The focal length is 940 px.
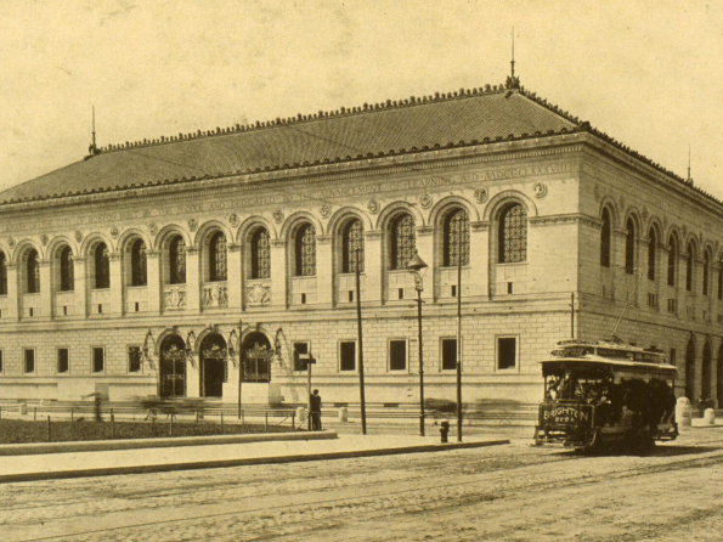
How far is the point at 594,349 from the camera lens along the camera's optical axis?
78.4 ft

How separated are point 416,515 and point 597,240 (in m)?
27.4

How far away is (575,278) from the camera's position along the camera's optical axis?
3657cm

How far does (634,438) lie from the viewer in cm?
2502

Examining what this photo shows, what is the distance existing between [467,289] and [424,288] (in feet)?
6.48

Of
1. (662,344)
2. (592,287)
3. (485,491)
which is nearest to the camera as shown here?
(485,491)

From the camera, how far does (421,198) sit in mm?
40037

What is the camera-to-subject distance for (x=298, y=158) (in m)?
44.2

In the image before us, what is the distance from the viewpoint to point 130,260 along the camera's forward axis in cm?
4835

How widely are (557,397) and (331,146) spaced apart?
23.1 m

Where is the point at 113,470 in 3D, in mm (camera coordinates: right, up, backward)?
(-4680, -3775, -17896)

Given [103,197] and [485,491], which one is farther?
[103,197]

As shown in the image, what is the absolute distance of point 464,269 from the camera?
3924cm

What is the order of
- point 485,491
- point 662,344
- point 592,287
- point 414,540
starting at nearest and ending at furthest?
point 414,540 → point 485,491 → point 592,287 → point 662,344

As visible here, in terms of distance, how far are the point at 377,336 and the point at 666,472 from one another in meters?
22.6

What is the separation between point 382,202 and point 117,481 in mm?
25883

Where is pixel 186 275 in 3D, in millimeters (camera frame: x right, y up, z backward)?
(-8569, -208, -46378)

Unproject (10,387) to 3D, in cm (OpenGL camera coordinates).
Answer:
(-1881, -622, -5083)

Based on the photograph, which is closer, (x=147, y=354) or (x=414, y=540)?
(x=414, y=540)

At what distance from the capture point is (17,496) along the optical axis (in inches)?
569

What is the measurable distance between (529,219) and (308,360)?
12.5 meters

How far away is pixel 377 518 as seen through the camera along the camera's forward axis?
39.4 ft

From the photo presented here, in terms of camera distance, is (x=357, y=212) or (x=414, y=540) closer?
(x=414, y=540)
